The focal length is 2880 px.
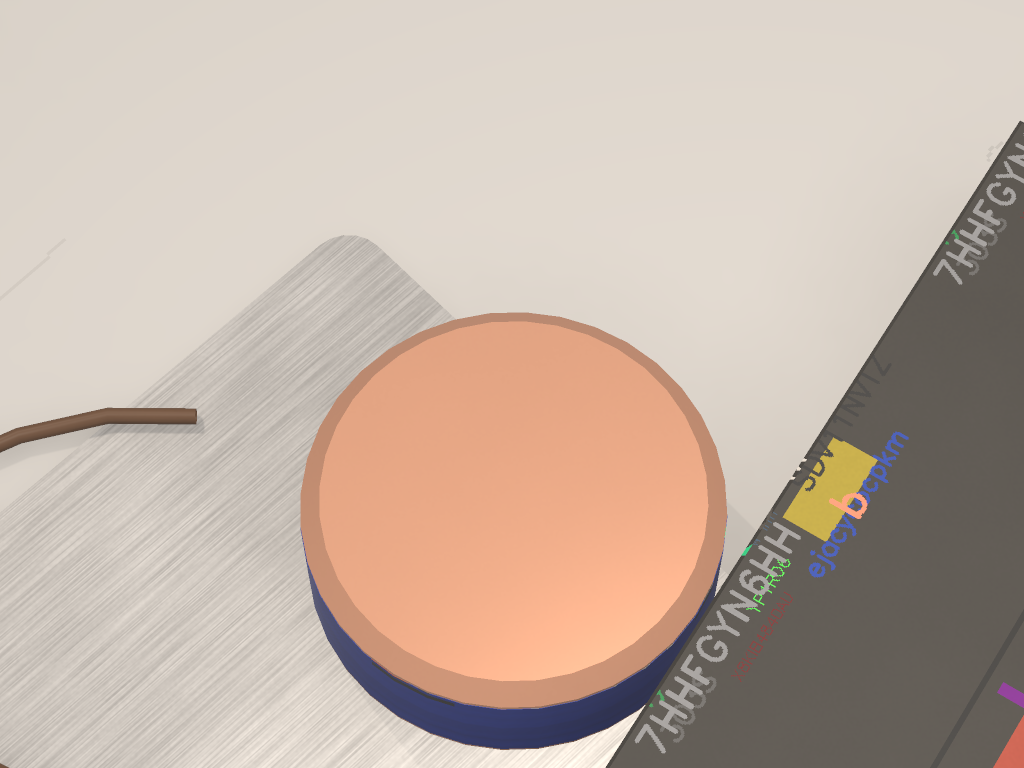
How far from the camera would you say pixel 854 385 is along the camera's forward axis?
583 mm

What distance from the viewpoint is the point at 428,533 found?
0.565m

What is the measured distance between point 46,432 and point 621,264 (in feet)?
0.425

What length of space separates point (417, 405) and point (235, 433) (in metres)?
0.054

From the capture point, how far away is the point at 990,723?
0.553 metres

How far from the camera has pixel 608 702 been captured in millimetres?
565

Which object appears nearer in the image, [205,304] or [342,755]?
[342,755]

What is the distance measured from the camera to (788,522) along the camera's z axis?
1.871 ft

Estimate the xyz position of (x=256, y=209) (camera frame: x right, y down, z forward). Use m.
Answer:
(-0.056, -0.039, 0.636)

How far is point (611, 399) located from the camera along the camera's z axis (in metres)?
0.577

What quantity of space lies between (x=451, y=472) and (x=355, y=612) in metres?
0.035

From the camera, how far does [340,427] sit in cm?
57.5

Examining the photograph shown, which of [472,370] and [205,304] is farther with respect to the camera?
[205,304]

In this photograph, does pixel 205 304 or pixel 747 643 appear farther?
pixel 205 304

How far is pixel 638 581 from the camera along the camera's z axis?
0.561m

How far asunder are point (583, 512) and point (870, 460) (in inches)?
2.33

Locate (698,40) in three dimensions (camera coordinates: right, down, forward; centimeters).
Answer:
(4.2, -7.8, 65.4)

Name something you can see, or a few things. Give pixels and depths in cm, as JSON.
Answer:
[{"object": "can", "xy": [512, 529], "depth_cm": 56.6}]
